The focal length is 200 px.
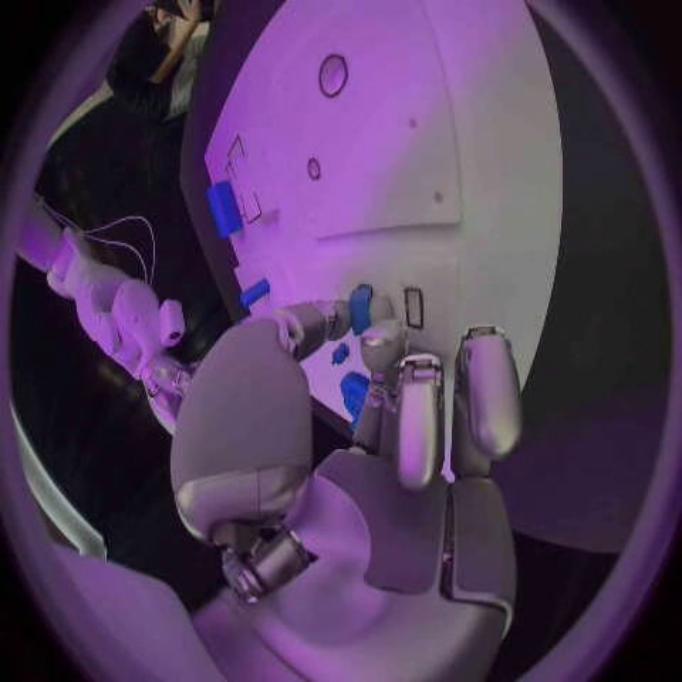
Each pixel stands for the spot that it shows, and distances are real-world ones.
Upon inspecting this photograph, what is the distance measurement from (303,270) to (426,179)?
4.64 inches

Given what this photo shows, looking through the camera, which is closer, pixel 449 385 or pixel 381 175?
pixel 381 175

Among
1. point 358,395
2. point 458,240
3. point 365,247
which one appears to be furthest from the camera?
point 358,395

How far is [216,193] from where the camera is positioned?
0.552 feet

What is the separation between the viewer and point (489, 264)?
76mm

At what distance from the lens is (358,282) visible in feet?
0.435

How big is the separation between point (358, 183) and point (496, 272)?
0.273 ft

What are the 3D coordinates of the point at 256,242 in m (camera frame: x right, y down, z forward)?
(-0.100, -0.091, 0.196)

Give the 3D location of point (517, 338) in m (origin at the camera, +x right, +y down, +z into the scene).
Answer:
(0.094, -0.002, 0.080)

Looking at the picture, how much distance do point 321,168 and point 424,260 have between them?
0.262 ft

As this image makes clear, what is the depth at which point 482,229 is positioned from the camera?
0.072m

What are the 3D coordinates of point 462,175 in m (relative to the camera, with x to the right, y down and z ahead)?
(0.054, -0.061, 0.066)

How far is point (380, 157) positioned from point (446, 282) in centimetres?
6.4

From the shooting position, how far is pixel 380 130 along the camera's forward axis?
0.246 ft

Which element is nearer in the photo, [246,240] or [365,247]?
[365,247]

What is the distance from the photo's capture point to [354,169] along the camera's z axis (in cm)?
9.4

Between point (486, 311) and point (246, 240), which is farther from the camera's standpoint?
point (246, 240)

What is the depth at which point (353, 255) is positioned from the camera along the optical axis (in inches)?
4.94

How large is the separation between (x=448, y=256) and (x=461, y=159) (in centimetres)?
4.0

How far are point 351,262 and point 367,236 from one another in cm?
2.0

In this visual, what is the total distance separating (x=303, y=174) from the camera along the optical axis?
116 mm

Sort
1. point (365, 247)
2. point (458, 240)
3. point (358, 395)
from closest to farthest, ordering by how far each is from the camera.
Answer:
point (458, 240) < point (365, 247) < point (358, 395)

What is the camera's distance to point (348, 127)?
0.271 ft
